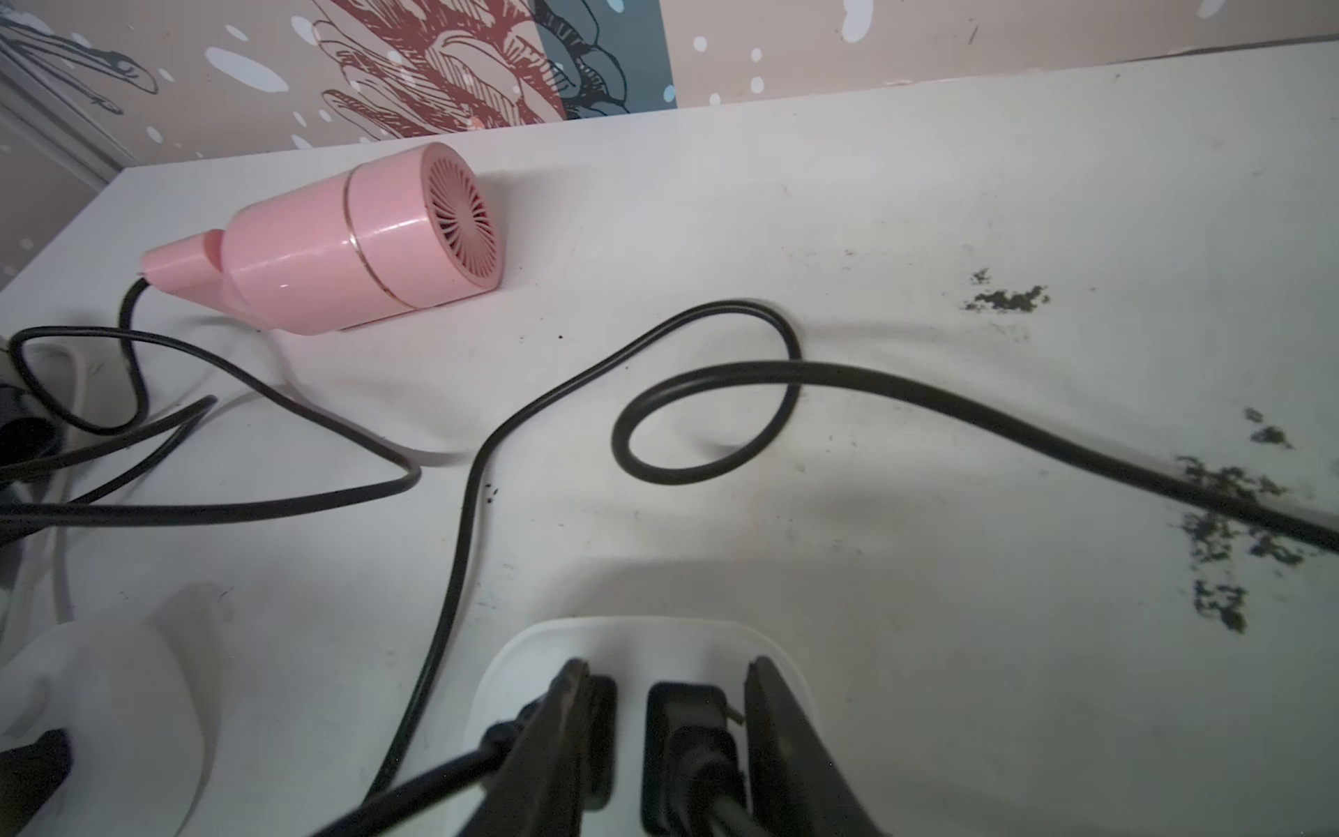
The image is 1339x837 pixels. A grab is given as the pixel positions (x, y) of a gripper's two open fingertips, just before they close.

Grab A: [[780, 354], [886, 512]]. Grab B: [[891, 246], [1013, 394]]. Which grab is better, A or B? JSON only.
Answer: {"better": "A", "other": "misses"}

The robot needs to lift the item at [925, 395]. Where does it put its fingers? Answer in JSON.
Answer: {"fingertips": [[816, 352], [962, 526]]}

